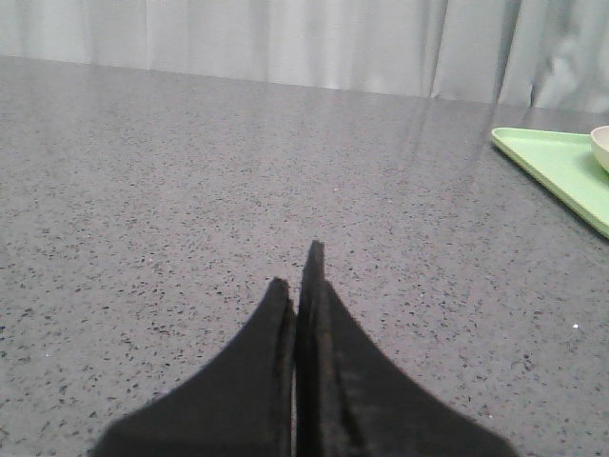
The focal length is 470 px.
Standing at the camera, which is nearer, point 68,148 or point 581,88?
point 68,148

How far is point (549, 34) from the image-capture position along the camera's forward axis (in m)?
0.716

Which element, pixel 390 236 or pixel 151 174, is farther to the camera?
pixel 151 174

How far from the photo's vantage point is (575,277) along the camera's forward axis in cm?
29.2

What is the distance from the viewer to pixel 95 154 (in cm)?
39.7

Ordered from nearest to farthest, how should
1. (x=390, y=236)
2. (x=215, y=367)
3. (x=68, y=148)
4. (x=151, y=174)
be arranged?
(x=215, y=367) → (x=390, y=236) → (x=151, y=174) → (x=68, y=148)

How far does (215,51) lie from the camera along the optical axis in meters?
0.711

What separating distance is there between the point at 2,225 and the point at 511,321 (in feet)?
0.973

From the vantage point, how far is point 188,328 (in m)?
0.218

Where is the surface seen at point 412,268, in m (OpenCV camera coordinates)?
(0.065, 0.037, 0.283)

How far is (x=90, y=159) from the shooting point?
0.387 m

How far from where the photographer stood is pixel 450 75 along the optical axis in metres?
0.730

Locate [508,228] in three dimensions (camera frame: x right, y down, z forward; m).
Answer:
(0.150, 0.015, 0.345)

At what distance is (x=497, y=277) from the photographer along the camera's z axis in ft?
0.930

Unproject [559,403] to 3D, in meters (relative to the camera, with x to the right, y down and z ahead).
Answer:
(0.108, 0.083, 0.200)

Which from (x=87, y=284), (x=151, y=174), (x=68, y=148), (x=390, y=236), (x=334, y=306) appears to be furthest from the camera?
(x=68, y=148)

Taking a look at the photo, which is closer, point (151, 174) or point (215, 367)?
point (215, 367)

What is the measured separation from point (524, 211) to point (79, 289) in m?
0.322

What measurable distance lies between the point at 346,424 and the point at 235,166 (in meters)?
0.353

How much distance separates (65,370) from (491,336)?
195 millimetres

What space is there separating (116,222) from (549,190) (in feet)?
1.182

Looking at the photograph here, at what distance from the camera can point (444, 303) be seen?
0.255 m

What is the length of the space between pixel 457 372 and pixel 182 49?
64.0 cm
